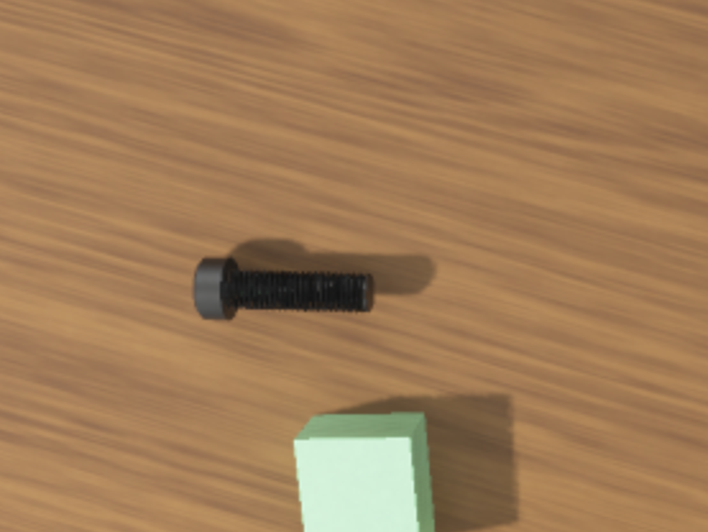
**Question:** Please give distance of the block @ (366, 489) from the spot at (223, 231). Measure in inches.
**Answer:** 2.9

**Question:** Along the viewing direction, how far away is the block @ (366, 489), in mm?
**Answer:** 367

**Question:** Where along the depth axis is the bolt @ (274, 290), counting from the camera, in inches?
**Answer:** 14.5

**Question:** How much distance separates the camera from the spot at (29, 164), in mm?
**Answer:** 388

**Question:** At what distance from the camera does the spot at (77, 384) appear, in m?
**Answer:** 0.399

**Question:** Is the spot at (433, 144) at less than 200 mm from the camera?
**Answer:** No.

